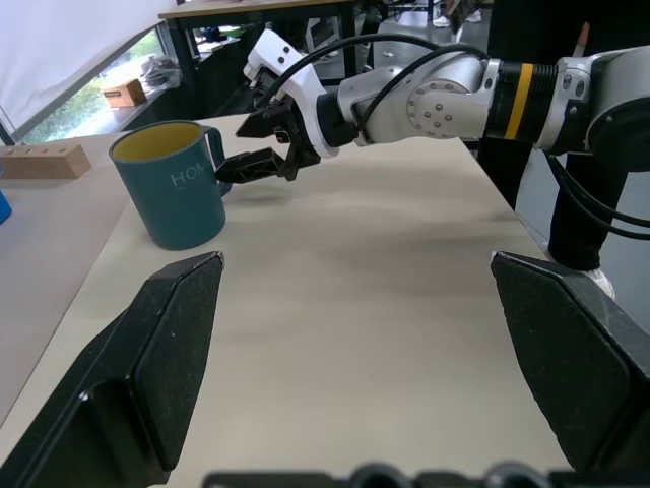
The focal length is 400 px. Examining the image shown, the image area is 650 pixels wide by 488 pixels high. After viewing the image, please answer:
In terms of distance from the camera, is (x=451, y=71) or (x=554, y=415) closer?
(x=554, y=415)

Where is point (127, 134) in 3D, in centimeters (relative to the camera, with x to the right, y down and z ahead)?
(-18.9, -10.8, 38.4)

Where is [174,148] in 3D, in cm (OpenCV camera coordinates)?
(-14.8, -9.7, 39.6)

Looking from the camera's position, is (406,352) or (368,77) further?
(368,77)

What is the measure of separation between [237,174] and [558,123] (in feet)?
0.912

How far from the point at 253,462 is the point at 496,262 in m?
0.185

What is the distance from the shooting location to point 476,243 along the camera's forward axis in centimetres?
33.6

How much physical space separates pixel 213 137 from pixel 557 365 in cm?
37.7

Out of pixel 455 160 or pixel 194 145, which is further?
pixel 455 160

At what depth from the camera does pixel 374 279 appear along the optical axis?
31.8cm

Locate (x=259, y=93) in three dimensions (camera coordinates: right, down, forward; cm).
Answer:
(-5.8, -13.8, 35.9)

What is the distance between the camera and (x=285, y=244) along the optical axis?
365 millimetres

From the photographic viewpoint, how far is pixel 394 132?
343 millimetres

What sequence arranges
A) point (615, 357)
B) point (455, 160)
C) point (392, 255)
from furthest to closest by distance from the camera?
1. point (455, 160)
2. point (392, 255)
3. point (615, 357)

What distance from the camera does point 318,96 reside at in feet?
1.155

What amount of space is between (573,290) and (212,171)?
34.9 cm

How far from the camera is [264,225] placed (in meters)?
0.394

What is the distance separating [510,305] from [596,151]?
247 mm

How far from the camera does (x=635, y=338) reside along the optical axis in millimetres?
63

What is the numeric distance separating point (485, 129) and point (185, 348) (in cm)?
29.6

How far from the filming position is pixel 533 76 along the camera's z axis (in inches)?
11.26

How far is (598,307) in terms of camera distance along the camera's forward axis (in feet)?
0.229

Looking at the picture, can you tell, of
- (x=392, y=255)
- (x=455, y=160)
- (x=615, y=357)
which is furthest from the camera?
(x=455, y=160)
